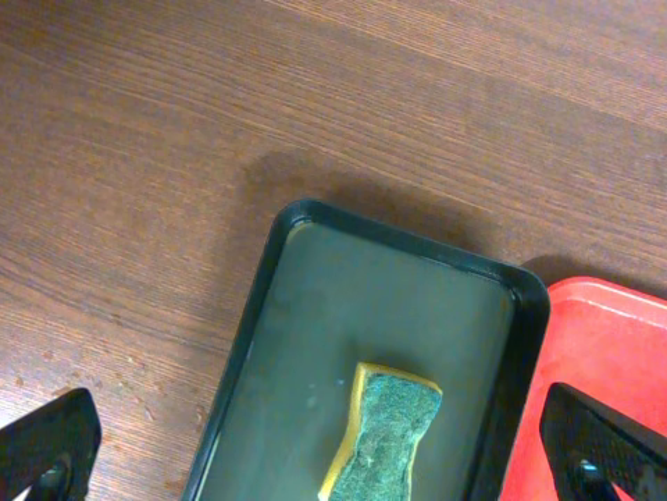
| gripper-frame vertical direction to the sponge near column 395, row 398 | down |
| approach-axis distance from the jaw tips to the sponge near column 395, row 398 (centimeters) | 15.1 |
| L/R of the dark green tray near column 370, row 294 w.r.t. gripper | right |
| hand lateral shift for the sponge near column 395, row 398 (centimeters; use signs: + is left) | -4.7 |
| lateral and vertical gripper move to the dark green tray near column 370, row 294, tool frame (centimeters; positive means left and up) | (-3.4, -9.9) |
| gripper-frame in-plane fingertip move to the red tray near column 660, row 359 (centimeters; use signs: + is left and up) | (-25.0, -14.5) |
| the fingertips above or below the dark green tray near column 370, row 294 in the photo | below |
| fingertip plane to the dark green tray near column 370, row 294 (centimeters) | 20.8 |
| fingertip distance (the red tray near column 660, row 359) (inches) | 13.6 |
